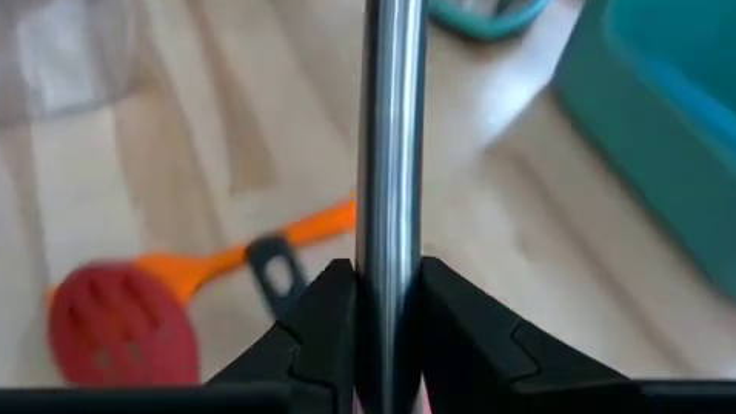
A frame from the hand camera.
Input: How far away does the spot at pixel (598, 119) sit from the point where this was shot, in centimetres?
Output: Around 37.1 centimeters
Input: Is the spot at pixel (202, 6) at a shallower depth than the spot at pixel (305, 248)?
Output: No
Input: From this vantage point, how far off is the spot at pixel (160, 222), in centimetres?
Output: Around 26.8 centimeters
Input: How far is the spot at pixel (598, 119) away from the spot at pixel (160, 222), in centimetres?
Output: Around 30.8 centimeters
